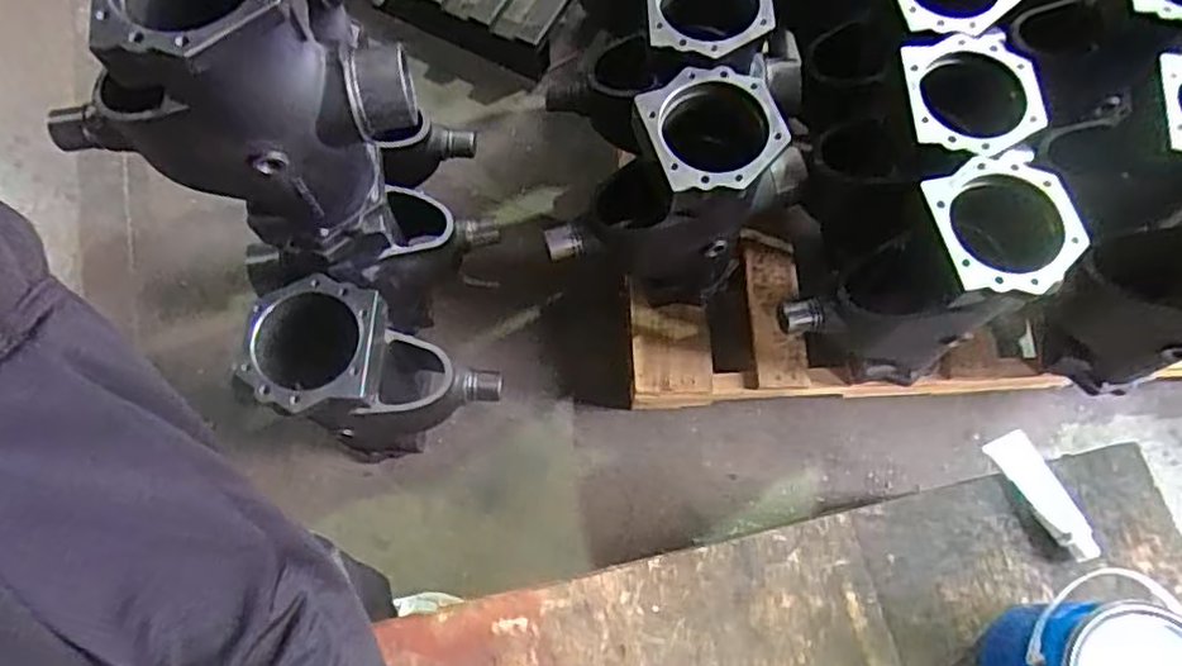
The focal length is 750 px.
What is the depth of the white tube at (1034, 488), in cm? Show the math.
Edge pixels: (1000, 436), (1097, 558)
True span ≈ 17.7 cm
Span in pixels = sqrt((1097 - 1000)^2 + (558 - 436)^2) = 156 px
Depth = focal length * true span / span in pixels = 750 * 17.7 / 156 = 85.1 cm
